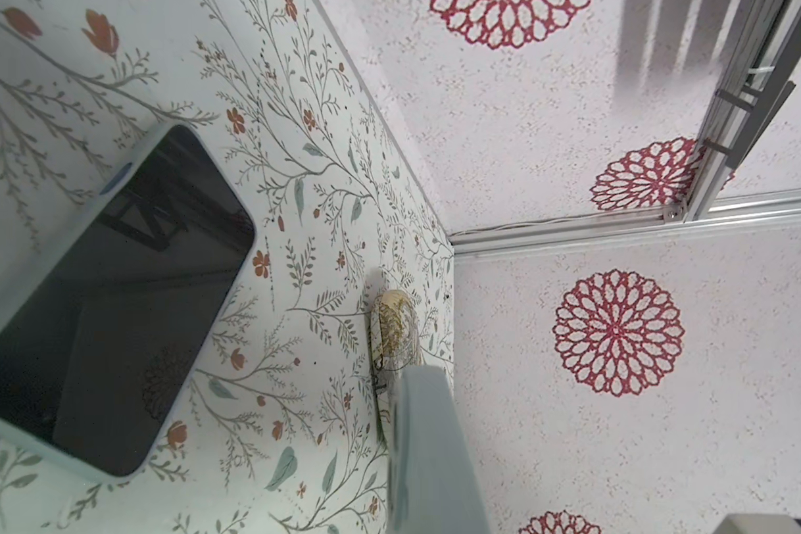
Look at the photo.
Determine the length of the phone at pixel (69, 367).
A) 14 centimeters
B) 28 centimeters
A
